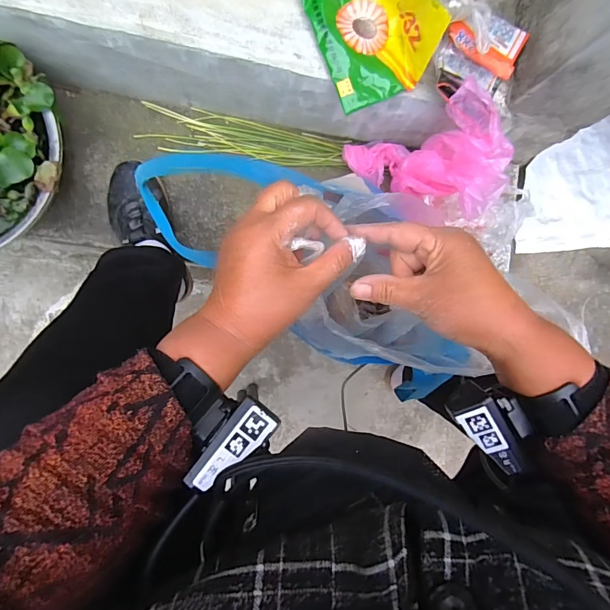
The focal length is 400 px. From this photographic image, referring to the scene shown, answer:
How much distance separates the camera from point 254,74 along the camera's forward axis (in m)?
0.591

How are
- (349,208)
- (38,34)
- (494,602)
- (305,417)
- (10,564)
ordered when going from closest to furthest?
(494,602) → (10,564) → (349,208) → (38,34) → (305,417)

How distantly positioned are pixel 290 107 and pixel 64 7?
328mm

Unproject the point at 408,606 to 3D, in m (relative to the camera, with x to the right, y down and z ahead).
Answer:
(0.043, 0.122, 0.168)

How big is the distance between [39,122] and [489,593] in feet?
2.421

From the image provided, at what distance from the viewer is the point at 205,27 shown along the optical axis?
0.550 metres

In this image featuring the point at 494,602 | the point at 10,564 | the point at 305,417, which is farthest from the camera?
the point at 305,417

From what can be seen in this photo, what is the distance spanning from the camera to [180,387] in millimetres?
267

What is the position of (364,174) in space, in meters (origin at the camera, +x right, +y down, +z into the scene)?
(0.111, -0.243, 0.715)

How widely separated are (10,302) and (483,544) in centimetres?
97.1

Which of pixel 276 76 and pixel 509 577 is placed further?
pixel 276 76

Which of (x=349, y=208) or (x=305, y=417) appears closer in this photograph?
(x=349, y=208)

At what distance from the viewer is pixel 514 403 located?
0.931 feet

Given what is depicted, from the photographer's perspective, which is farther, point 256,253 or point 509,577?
point 256,253

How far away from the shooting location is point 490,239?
73.0 cm

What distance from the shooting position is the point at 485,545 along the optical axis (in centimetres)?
18.3

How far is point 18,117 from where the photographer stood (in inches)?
22.95

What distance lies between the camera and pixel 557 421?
258 mm

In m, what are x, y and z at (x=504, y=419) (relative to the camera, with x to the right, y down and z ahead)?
(0.143, 0.081, 0.282)

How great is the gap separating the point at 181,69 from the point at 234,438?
1.844ft

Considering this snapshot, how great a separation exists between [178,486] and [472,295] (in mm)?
233

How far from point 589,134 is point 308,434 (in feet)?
3.308

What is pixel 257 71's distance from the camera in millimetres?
583
